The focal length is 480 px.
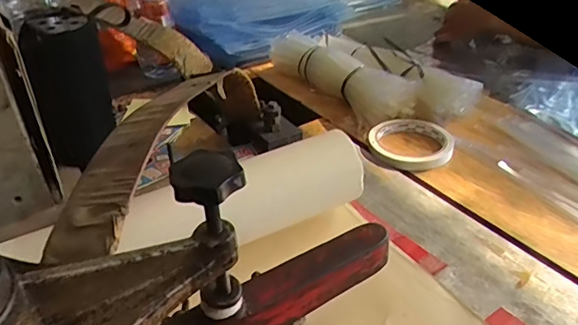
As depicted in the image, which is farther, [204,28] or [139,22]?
[204,28]

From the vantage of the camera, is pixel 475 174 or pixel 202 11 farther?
pixel 202 11

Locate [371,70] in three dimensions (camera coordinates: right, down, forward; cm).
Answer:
(11.2, -12.5, 64.7)

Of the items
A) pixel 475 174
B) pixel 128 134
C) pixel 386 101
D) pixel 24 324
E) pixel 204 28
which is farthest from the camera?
pixel 204 28

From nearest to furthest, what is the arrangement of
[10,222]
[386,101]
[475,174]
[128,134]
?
[128,134] < [10,222] < [475,174] < [386,101]

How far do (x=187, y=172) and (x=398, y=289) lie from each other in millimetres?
223

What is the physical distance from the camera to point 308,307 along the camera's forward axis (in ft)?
1.025

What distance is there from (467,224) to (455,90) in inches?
9.09

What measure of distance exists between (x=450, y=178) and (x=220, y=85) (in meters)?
0.269

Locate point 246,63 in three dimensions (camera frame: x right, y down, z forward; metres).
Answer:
(-0.070, -0.161, 0.779)

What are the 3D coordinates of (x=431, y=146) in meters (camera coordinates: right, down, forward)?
(0.169, -0.019, 0.565)

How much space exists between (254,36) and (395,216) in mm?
432

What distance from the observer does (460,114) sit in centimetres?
62.1

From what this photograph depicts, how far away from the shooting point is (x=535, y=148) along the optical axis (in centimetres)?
56.6

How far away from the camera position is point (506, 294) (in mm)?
381

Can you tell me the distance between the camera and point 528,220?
456 mm

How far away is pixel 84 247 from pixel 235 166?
12.6 centimetres

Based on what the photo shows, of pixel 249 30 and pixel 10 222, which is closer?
pixel 10 222

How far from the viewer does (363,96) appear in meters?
0.629

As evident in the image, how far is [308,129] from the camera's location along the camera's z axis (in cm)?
61.2

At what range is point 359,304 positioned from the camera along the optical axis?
0.367 metres

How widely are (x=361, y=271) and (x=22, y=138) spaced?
12.79 inches

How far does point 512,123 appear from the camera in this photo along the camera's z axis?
2.041 ft
